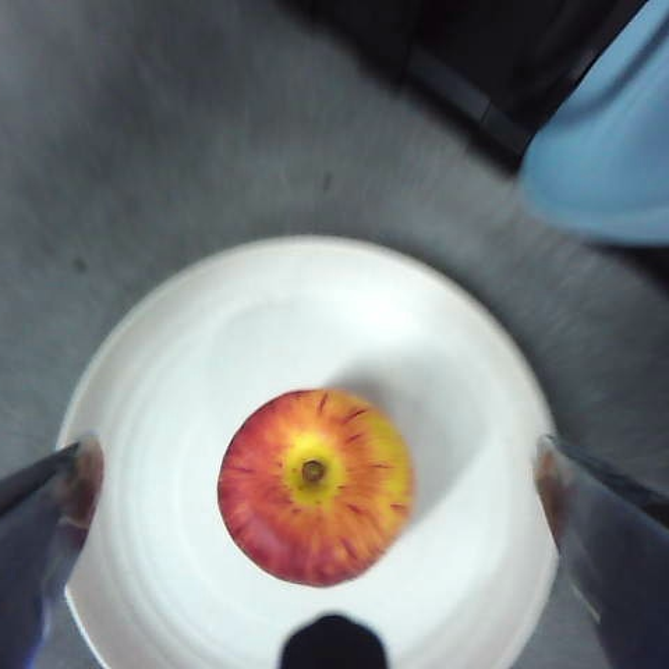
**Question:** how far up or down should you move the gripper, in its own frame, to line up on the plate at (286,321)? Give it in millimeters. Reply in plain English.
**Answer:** In gripper coordinates, the vertical correction needed to align with the plate at (286,321) is 24 millimeters down.

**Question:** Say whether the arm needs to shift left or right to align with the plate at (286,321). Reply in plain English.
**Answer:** Compared with the jaws, the plate at (286,321) is off to the left.

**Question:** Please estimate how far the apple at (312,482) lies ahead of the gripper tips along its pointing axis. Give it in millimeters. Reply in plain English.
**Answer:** Along the gripper's pointing direction, the apple at (312,482) lies ahead of the fingertips by 57 millimeters.

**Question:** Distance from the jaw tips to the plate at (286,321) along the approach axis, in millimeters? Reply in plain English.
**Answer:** In the pointing direction, the distance still to close between the jaws and the plate at (286,321) is 147 millimeters.

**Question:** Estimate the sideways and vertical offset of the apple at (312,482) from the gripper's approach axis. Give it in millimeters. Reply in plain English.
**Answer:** The in-plane displacement from the gripper axis to the apple at (312,482) amounts to 3 millimeters left and 47 millimeters down.

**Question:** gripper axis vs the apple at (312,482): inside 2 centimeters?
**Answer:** no

